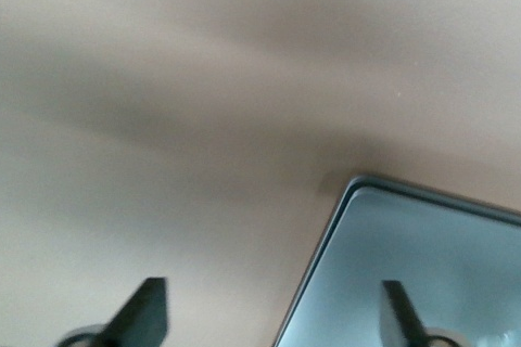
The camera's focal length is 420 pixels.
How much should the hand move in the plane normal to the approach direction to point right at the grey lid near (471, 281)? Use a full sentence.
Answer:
The alignment correction needed for the grey lid near (471, 281) in the end effector's frame is 12.7 cm to the right and 4.9 cm down.
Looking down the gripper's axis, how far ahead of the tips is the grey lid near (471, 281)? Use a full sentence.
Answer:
To be level with the grey lid near (471, 281), the gripper must still advance 11.7 cm.
